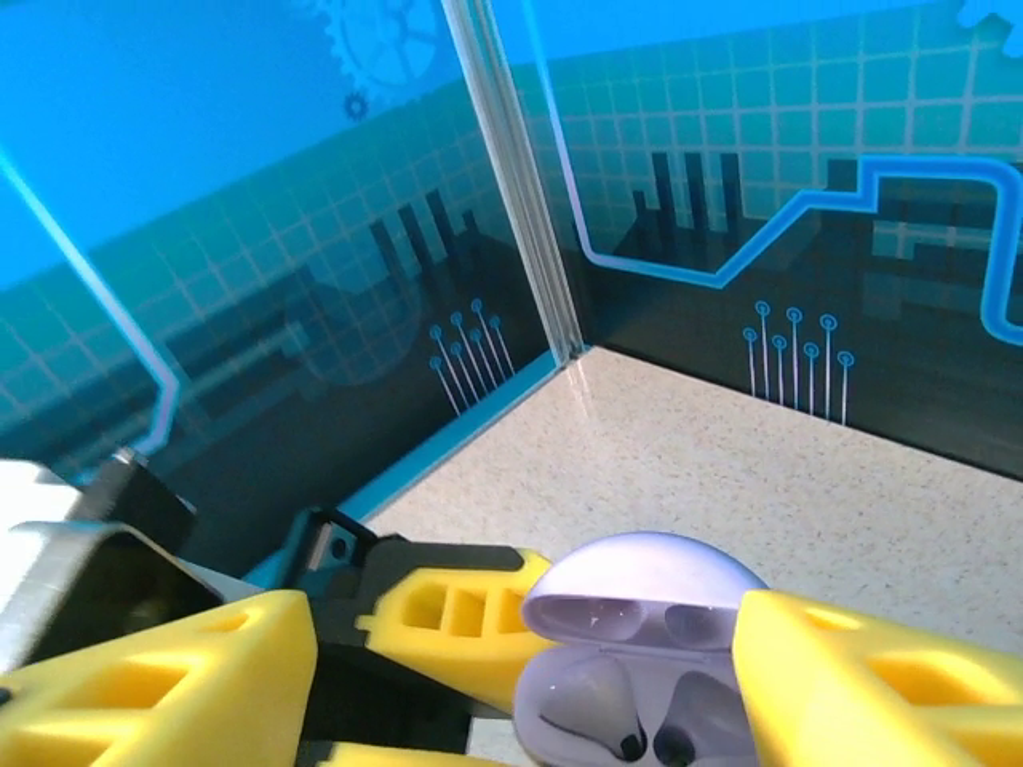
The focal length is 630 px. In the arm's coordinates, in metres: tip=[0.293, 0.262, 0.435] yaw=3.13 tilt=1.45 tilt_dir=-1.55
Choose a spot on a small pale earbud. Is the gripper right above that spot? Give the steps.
Small pale earbud: at (592, 702)
Going straight down, the gripper lands at: (572, 731)
Gap right in the picture ~ 0.004 m
Gap up in the picture ~ 0.004 m
Picture right, in the arm's axes = (cos(yaw), sin(yaw)) = (cos(3.13), sin(3.13)) = (-1.000, 0.012)
Picture up, in the arm's axes = (-sin(yaw), cos(yaw)) = (-0.012, -1.000)
Move = gap right * picture right + gap up * picture up = 0.004 * (-1.000, 0.012) + 0.004 * (-0.012, -1.000) = (-0.004, -0.004) m
New position = tip + move = (0.293, 0.262) + (-0.004, -0.004) = (0.289, 0.258) m
Length of the move = sqrt((-0.004)**2 + (-0.004)**2) = 0.006 m
Lined up (within 0.02 m)? 0.006 < 0.02, so yes
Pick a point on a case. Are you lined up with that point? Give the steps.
Case: at (636, 606)
Going straight down, the gripper lands at: (572, 731)
Gap right in the picture ~ 0.016 m
Gap up in the picture ~ 0.011 m
Picture right, in the arm's axes = (cos(yaw), sin(yaw)) = (cos(3.13), sin(3.13)) = (-1.000, 0.012)
Picture up, in the arm's axes = (-sin(yaw), cos(yaw)) = (-0.012, -1.000)
Move = gap right * picture right + gap up * picture up = 0.016 * (-1.000, 0.012) + 0.011 * (-0.012, -1.000) = (-0.016, -0.011) m
New position = tip + move = (0.293, 0.262) + (-0.016, -0.011) = (0.277, 0.251) m
Length of the move = sqrt((-0.016)**2 + (-0.011)**2) = 0.019 m
Lined up (within 0.02 m)? 0.019 < 0.02, so yes
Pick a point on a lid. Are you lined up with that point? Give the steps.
Lid: at (665, 592)
Going straight down, the gripper lands at: (572, 731)
Gap right in the picture ~ 0.021 m
Gap up in the picture ~ 0.009 m
Picture right, in the arm's axes = (cos(yaw), sin(yaw)) = (cos(3.13), sin(3.13)) = (-1.000, 0.012)
Picture up, in the arm's axes = (-sin(yaw), cos(yaw)) = (-0.012, -1.000)
Move = gap right * picture right + gap up * picture up = 0.021 * (-1.000, 0.012) + 0.009 * (-0.012, -1.000) = (-0.021, -0.009) m
New position = tip + move = (0.293, 0.262) + (-0.021, -0.009) = (0.272, 0.253) m
Length of the move = sqrt((-0.021)**2 + (-0.009)**2) = 0.023 m
Lined up (within 0.02 m)? 0.023 >= 0.02, so no
